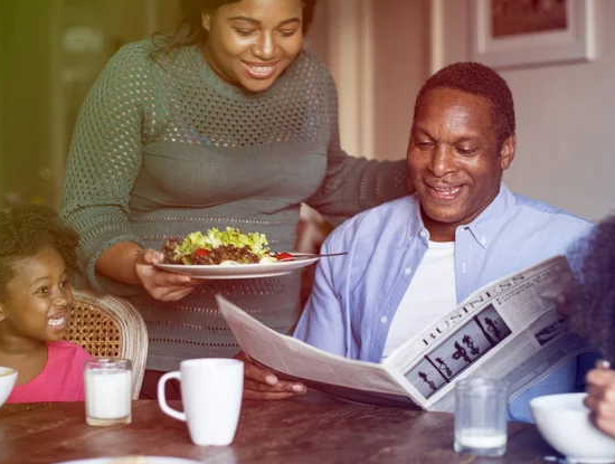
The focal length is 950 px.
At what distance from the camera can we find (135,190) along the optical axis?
7.02ft

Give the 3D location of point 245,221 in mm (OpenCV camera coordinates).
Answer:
(-142, -23, 2176)

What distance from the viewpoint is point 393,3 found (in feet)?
11.4

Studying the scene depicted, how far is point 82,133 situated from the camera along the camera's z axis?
204 cm

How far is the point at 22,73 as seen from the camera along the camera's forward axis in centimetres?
608

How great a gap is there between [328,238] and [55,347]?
0.64 m

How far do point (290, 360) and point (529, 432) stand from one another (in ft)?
1.27

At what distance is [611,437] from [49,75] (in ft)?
15.9

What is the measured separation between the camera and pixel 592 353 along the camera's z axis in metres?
1.72

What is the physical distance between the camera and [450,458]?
4.02 ft

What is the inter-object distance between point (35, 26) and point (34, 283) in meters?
4.27

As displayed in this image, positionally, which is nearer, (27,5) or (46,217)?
(46,217)

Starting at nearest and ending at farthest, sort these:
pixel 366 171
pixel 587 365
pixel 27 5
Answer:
pixel 587 365 → pixel 366 171 → pixel 27 5

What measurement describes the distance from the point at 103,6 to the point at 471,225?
3792mm

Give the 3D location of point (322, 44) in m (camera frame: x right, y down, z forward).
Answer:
(0.06, -0.73, 3.70)

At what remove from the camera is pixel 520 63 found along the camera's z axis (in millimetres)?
2987

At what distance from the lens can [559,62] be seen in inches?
114

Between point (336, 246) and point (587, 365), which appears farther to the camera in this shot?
point (336, 246)

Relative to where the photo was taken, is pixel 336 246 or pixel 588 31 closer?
pixel 336 246

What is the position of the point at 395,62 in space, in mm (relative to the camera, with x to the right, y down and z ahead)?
(322, -623, 3473)

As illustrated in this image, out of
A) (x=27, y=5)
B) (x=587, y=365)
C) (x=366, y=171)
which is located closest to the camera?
(x=587, y=365)

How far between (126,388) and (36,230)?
0.67 meters

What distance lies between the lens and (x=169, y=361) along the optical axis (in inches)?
85.0
